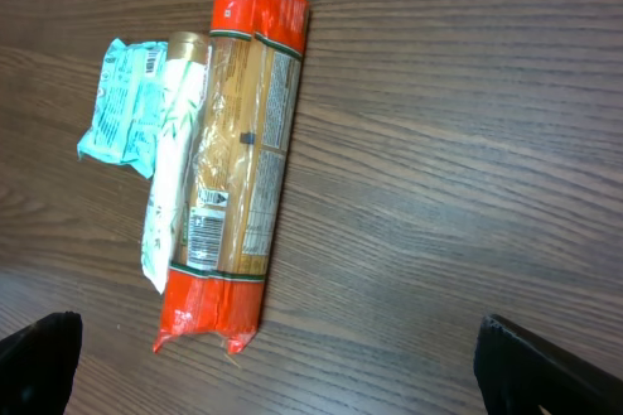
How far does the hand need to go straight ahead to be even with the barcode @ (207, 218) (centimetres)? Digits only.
19.4

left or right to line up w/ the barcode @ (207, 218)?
left

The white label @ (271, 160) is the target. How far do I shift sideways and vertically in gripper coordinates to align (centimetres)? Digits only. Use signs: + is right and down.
(-0.4, 4.5)

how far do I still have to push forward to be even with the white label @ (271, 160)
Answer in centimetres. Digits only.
23.1

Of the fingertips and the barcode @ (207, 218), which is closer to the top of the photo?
the barcode @ (207, 218)

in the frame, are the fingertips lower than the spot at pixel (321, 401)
no

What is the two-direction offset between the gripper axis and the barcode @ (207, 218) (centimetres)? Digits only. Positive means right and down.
(-5.1, 7.7)

